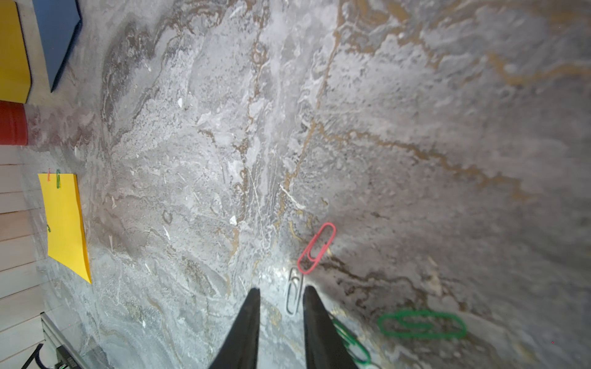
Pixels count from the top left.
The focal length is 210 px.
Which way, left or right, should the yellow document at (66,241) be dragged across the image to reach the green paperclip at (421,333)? Right
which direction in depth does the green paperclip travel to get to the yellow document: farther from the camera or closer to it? Farther
